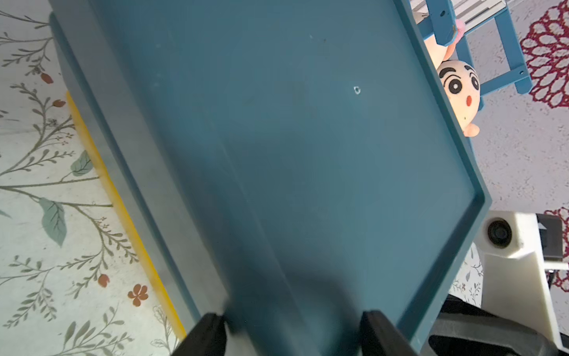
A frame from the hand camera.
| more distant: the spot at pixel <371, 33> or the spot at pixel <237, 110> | spot at pixel <371, 33> |
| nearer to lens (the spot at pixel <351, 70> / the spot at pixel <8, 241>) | spot at pixel <351, 70> |
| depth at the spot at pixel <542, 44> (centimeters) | 52.9 |
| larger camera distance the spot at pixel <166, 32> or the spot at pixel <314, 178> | spot at pixel <314, 178> |
